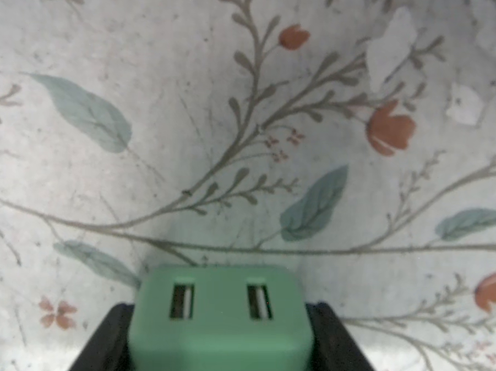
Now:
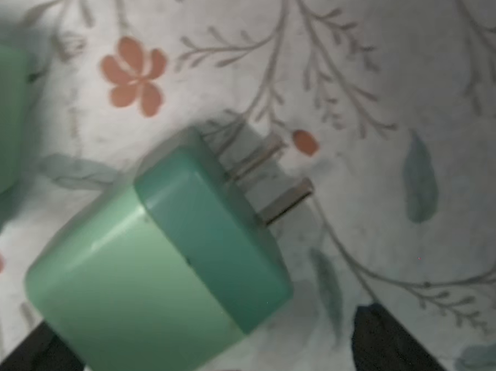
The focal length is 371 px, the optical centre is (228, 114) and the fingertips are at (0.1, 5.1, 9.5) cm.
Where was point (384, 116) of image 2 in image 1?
out of view
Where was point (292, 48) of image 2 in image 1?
out of view
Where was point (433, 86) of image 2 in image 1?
[12, 18]
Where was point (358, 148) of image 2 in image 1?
[5, 133]
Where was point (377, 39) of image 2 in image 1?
out of view
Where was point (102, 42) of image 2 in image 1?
out of view
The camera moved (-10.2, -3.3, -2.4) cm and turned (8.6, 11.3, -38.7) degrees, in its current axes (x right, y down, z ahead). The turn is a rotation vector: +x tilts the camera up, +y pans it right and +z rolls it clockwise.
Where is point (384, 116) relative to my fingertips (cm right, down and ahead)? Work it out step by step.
Same point in image 1: out of view, so can't triangulate
Depth ≈ 10.4 cm
Right of the camera = (x − centre x) × depth ÷ focal length = (384 − 228) × 10.4 ÷ 371 = 4.4 cm
Down from the camera = (y − centre y) × depth ÷ focal length = (116 − 114) × 10.4 ÷ 371 = 0.1 cm
Offset = (right, down, depth) − fingertips = (4.4, 0.1, 10.4) − (0.1, 5.1, 9.5) = (4.3, -5.0, 0.9) cm
Between the fingers? no
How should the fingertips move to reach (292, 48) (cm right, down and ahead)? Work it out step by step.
Same point in image 1: out of view, so can't triangulate
Depth ≈ 9.9 cm
Right of the camera ≈ 1.7 cm
Down from the camera ≈ -1.6 cm
Offset = (right, down, depth) − fingertips = (1.7, -1.6, 9.9) − (0.1, 5.1, 9.5) = (1.6, -6.7, 0.4) cm
Between the fingers? no
